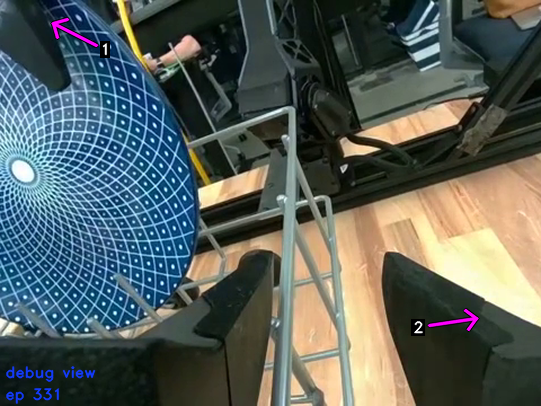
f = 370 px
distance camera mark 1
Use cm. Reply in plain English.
I'd estimate 17.5 centimetres.
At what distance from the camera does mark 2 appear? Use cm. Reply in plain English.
It's 6.3 centimetres away.
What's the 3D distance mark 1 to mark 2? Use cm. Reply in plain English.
20.7 centimetres
